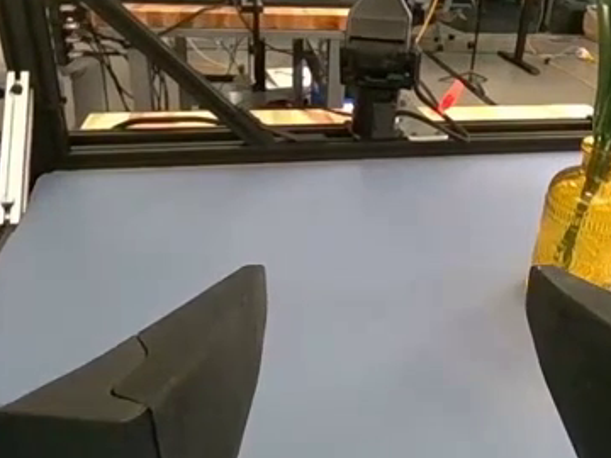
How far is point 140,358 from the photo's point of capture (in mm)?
72

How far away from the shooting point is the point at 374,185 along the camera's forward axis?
1.973 ft

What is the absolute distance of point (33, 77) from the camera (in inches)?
22.37

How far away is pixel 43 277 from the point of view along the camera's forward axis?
0.456 m

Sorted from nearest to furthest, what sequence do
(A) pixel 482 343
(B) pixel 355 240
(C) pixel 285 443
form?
(C) pixel 285 443
(A) pixel 482 343
(B) pixel 355 240

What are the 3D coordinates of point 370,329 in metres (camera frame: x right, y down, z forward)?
(0.047, 0.071, 0.395)

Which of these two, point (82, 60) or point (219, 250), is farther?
point (82, 60)

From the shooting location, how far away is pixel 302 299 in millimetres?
428

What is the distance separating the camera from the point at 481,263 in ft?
1.530

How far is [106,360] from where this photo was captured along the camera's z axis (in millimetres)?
72

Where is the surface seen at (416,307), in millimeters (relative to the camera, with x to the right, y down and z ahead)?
(85, 59, 417)

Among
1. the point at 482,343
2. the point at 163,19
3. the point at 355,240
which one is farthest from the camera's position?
the point at 163,19

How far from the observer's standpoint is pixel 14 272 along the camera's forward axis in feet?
1.512

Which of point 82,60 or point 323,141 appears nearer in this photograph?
point 323,141

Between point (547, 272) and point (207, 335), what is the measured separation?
60 mm

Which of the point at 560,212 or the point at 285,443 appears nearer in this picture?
the point at 285,443

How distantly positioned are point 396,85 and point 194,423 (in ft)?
1.947

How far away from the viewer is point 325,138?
0.660 meters

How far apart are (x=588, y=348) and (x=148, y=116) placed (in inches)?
29.01

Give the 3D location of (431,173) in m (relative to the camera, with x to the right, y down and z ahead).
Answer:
(0.147, -0.064, 0.629)

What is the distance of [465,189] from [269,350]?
1.041ft

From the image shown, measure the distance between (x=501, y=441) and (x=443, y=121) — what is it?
0.465 metres

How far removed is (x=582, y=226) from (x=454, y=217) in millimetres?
170
